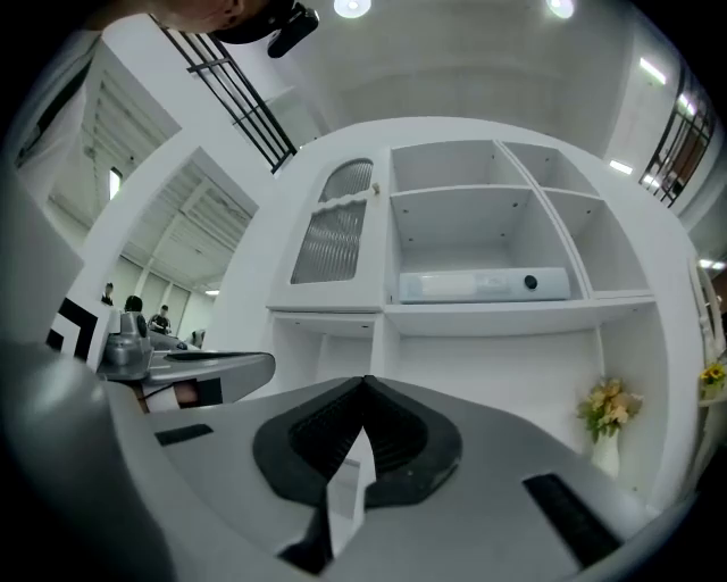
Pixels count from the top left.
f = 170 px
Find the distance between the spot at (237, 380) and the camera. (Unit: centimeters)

10.2 centimeters

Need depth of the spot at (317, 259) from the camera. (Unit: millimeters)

405 millimeters

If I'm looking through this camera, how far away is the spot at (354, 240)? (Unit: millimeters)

384 millimeters

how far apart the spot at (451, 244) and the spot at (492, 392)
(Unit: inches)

18.8 inches

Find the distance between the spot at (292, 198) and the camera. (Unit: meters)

1.171 meters

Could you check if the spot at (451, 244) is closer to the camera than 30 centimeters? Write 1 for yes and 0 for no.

0

